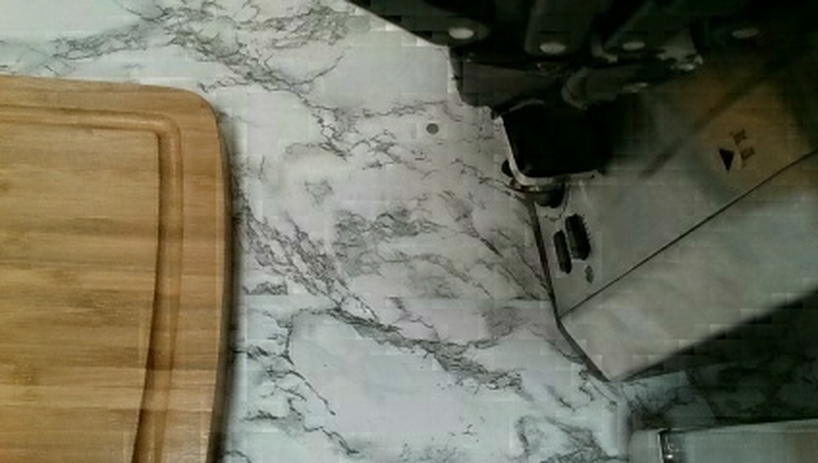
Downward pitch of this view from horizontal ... 68°
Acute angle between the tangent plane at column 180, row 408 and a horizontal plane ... 1°
